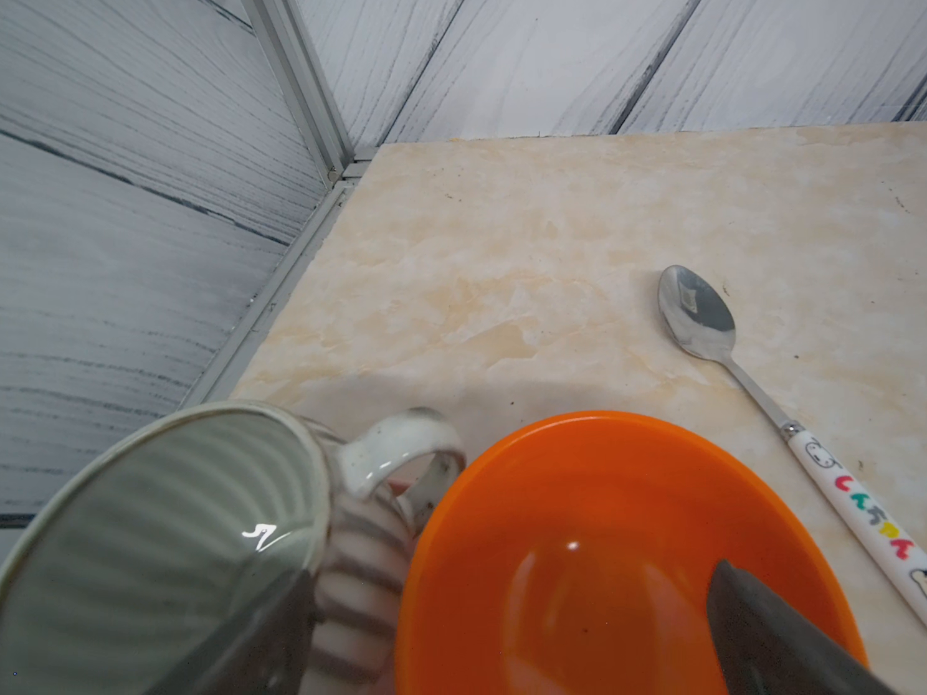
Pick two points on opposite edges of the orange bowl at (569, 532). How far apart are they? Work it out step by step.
Real size: about 10.5 cm
Opposite edges: (415, 553), (821, 553)
Apparent size = 821 - 415 = 406 px
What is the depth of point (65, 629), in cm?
10.5
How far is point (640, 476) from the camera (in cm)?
14.1
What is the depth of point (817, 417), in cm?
19.4
